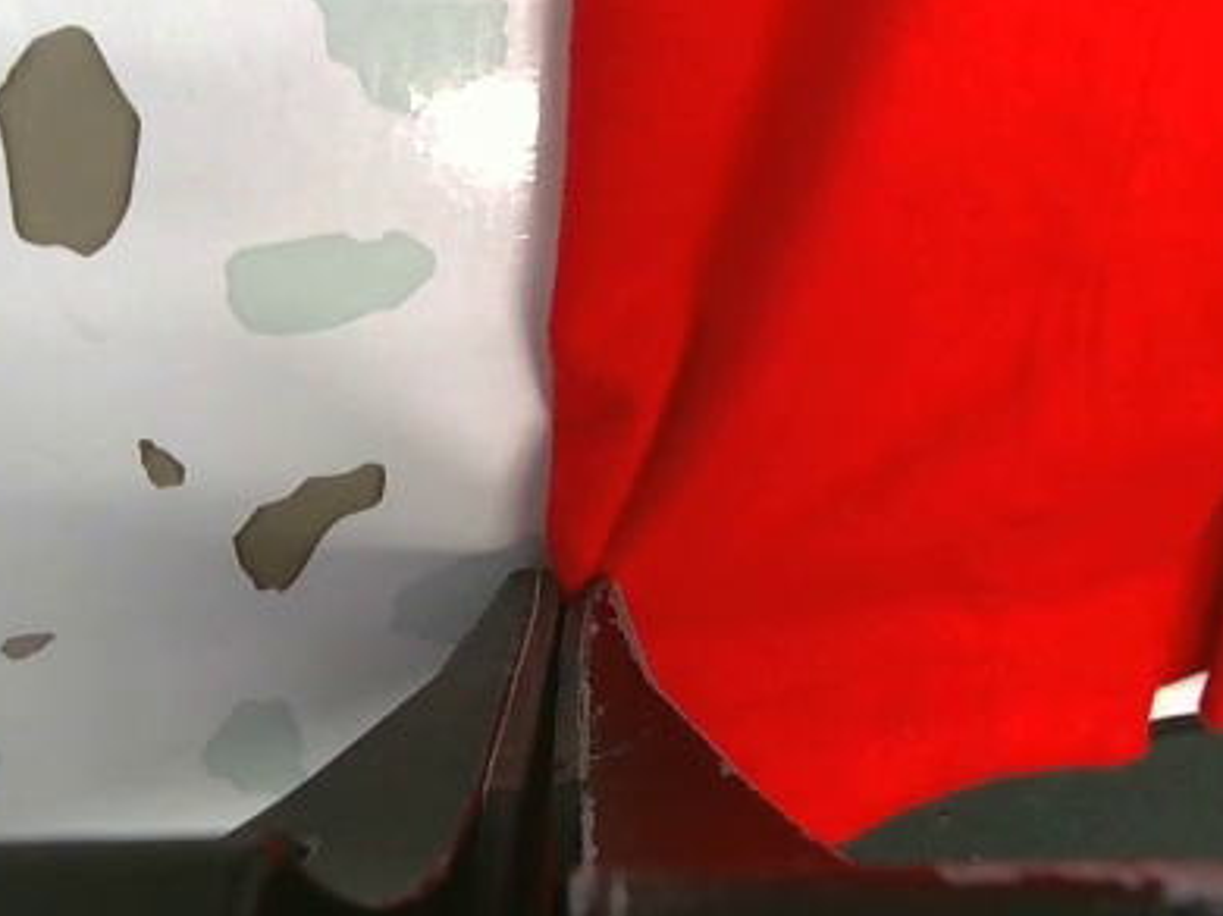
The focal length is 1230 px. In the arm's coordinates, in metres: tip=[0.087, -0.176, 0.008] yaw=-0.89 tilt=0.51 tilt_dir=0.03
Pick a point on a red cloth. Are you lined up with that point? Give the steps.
Red cloth: at (1092, 29)
Going straight down, the gripper lands at: (561, 600)
Gap right in the image ≈ 0.064 m
Gap up in the image ≈ 0.064 m
Image right, in the arm's axes = (cos(yaw), sin(yaw)) = (cos(-0.89), sin(-0.89)) = (0.629, -0.777)
Image up, in the arm's axes = (-sin(yaw), cos(yaw)) = (0.777, 0.629)
Move = gap right * image right + gap up * image up = 0.064 * (0.629, -0.777) + 0.064 * (0.777, 0.629) = (0.090, -0.009) m
New position = tip + move = (0.087, -0.176) + (0.090, -0.009) = (0.177, -0.185) m
Distance to move = sqrt(0.090^2 + (-0.009)^2) = 0.090 m
Lined up (within 0.02 m)? 0.090 >= 0.02, so no
